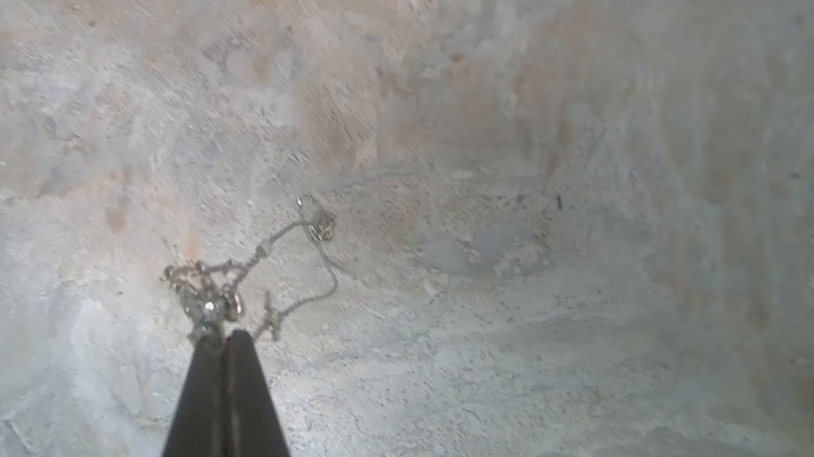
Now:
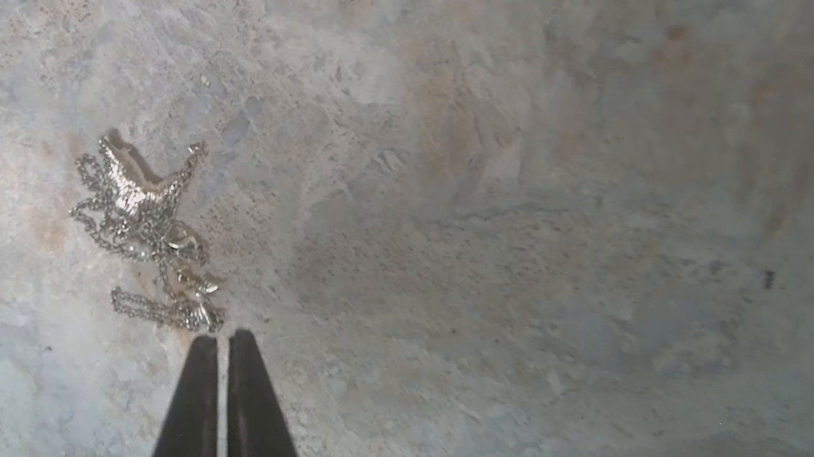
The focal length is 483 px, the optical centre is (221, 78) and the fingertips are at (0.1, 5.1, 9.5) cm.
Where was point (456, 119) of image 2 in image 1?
[333, 127]
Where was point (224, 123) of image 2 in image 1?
[203, 148]
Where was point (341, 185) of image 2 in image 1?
[272, 175]
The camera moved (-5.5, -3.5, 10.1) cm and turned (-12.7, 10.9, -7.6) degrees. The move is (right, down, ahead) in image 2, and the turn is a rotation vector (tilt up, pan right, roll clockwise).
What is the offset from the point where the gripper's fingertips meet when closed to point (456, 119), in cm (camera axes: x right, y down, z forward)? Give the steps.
Match in image 1: (333, 127)
Lens distortion: small
With the camera's turn undone = (333, 127) rotated by (12.7, -10.9, 7.6) degrees = (239, 28)
Shift in x = 239 - 456 = -217 px
Pixels from centre = 239 - 221 = 18 px
Depth = (focal length · move right - pixels from centre · move ahead) / shift = (483 · (-5.5) - 18 · 10.1) / (-217) = (-2656.5 - 181.8) / (-217) = -2838.3 / (-217) = 13.1 cm
Right of the camera = (x - centre x) · depth / focal length = (456 - 221) · 13.1 / 483 = 6.4 cm
Down from the camera = (y - centre y) · depth / focal length = (119 - 78) · 13.1 / 483 = 1.1 cm
Offset = (right, down, depth) - fingertips = (6.4, 1.1, 13.1) - (0.1, 5.1, 9.5) = (6.3, -4.0, 3.6) cm
Would the fingertips close on that exact spot? no
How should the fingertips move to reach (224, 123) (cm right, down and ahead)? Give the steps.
Match in image 1: (203, 148)
Lens distortion: small
With the camera's turn undone = (203, 148) rotated by (12.7, -10.9, 7.6) degrees = (107, 32)
Shift in x = 107 - 224 = -117 px
Pixels from centre = 107 - 221 = -114 px
Depth = (focal length · move right - pixels from centre · move ahead) / shift = (483 · (-5.5) - (-114) · 10.1) / (-117) = (-2656.5 - (-1151.4)) / (-117) = -1505.1 / (-117) = 12.9 cm
Right of the camera = (x - centre x) · depth / focal length = (224 - 221) · 12.9 / 483 = 0.1 cm
Down from the camera = (y - centre y) · depth / focal length = (123 - 78) · 12.9 / 483 = 1.2 cm
Offset = (right, down, depth) - fingertips = (0.1, 1.2, 12.9) - (0.1, 5.1, 9.5) = (0.0, -3.9, 3.4) cm
Would the fingertips close on that exact spot? no
